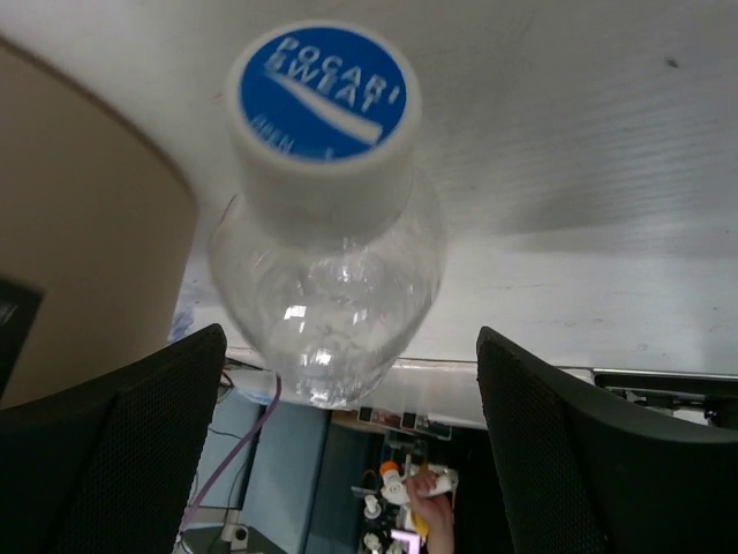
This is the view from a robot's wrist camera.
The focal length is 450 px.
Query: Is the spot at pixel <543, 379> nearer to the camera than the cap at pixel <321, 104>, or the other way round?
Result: cap at pixel <321, 104>
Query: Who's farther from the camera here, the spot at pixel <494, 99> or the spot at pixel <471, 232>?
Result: spot at pixel <471, 232>
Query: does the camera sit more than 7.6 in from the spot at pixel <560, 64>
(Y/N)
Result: N
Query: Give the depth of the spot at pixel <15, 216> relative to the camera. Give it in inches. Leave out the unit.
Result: 4.3
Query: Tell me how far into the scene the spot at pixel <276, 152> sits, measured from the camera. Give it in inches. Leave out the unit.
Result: 2.5
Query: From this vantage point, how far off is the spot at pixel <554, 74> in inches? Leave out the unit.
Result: 3.7
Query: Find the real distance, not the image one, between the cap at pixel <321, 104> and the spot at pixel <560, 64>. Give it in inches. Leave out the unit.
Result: 2.3
